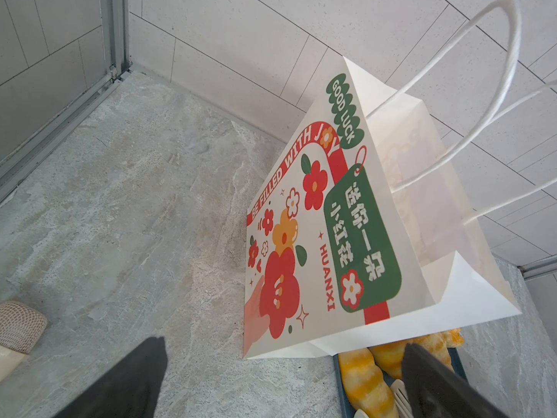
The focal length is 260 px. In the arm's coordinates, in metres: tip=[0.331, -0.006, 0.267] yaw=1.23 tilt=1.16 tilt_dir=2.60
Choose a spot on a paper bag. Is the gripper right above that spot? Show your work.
Paper bag: pixel (327, 237)
Spot straight below the gripper: (178, 394)
Gap right in the image ≈ 0.067 m
Gap up in the image ≈ 0.090 m
Image right, in the arm's axes = (cos(yaw), sin(yaw)) = (cos(1.23), sin(1.23)) = (0.334, 0.942)
Image up, in the arm's axes = (-sin(yaw), cos(yaw)) = (-0.942, 0.334)
Move = gap right * image right + gap up * image up = 0.067 * (0.334, 0.942) + 0.090 * (-0.942, 0.334) = (-0.062, 0.093) m
Target = tip + move = (0.331, -0.006) + (-0.062, 0.093) = (0.269, 0.087) m
Distance to move = sqrt((-0.062)^2 + 0.093^2) = 0.112 m
Lined up (within 0.02 m)? 0.112 >= 0.02, so no
